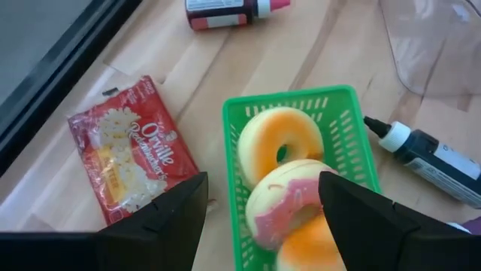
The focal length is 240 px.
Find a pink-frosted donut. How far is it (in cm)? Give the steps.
Location: (289, 207)
Edge pixels: (250, 229), (326, 165)
Apparent size = √((326 − 250)² + (229 − 165)²) = 99 px
Real size ≈ 6.9 cm
Distance from the camera = focal length × real size ÷ apparent size = 240 × 6.9 ÷ 99 = 16.7 cm
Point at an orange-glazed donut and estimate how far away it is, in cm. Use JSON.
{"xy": [279, 147], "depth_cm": 19.5}
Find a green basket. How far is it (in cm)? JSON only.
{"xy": [239, 113], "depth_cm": 20.6}
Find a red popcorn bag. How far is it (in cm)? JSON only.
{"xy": [124, 161], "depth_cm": 23.7}
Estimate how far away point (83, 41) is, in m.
0.289
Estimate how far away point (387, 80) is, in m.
0.261
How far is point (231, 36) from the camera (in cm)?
29.0
